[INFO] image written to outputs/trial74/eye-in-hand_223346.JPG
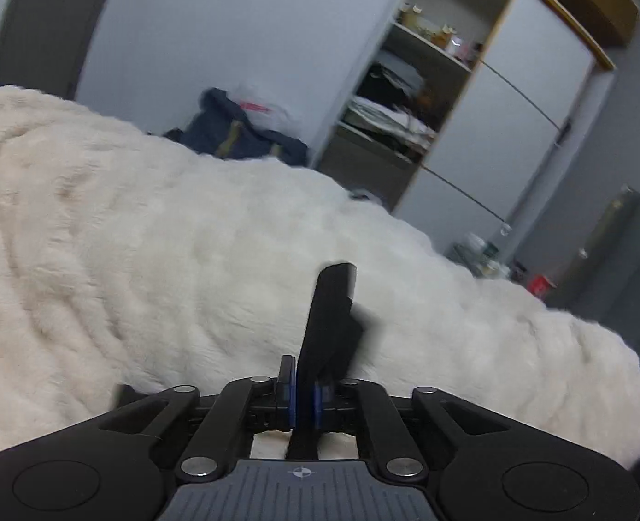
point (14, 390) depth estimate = 16.6 centimetres
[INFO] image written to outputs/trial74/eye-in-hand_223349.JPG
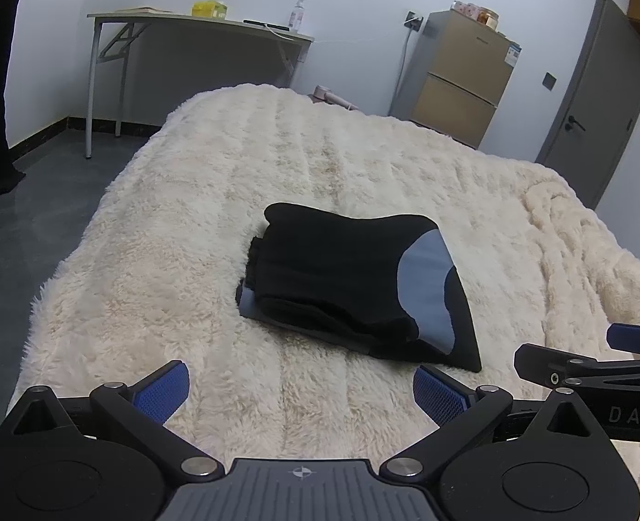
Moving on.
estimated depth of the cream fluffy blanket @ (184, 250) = 29.3 centimetres
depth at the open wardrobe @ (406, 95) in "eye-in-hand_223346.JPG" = 145.3 centimetres
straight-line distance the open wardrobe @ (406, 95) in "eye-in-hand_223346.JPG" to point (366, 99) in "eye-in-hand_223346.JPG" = 19.9 centimetres
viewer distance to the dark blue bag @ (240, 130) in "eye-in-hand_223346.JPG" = 148.9 centimetres
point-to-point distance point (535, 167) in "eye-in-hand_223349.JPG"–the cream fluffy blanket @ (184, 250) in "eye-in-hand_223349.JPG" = 110.7 centimetres
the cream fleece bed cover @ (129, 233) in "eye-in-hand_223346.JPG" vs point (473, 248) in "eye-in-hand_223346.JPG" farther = Point (473, 248) in "eye-in-hand_223346.JPG"
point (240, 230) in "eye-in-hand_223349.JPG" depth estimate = 35.8 centimetres
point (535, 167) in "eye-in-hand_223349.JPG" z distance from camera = 95.5 centimetres
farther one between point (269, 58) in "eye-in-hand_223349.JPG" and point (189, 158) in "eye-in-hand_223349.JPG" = Point (269, 58) in "eye-in-hand_223349.JPG"
